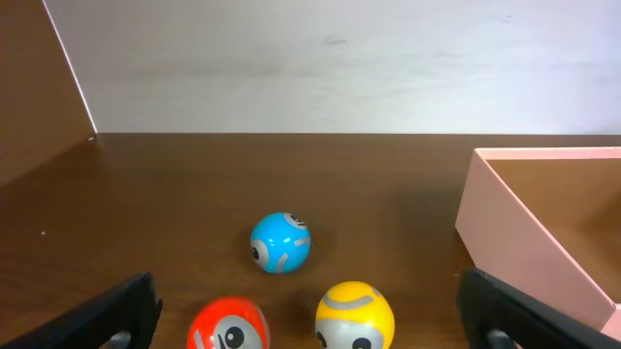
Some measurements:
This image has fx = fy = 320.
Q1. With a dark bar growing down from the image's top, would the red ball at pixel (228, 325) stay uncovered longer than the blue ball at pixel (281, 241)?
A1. yes

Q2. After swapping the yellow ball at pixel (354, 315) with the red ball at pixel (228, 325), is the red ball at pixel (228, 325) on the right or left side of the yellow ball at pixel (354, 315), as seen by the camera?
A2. right

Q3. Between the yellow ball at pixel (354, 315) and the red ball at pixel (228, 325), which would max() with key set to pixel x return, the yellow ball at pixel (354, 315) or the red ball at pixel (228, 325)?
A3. the yellow ball

